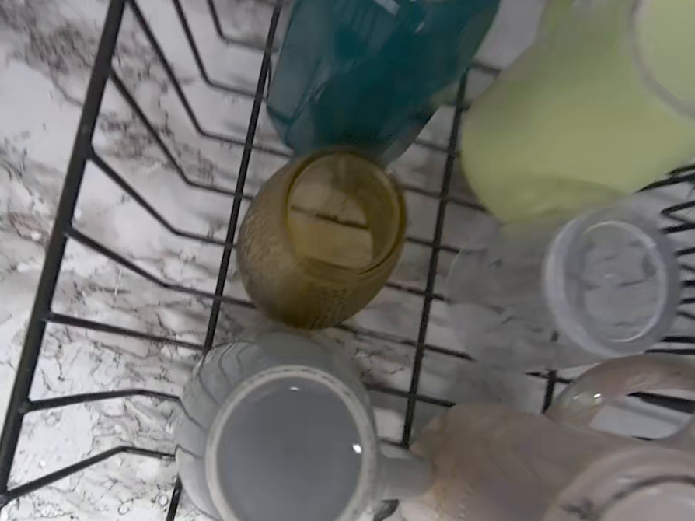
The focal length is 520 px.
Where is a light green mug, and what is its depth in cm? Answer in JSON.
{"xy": [637, 75], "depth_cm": 18.3}
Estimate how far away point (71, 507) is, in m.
0.266
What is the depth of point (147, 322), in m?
0.279
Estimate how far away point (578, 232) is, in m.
0.208
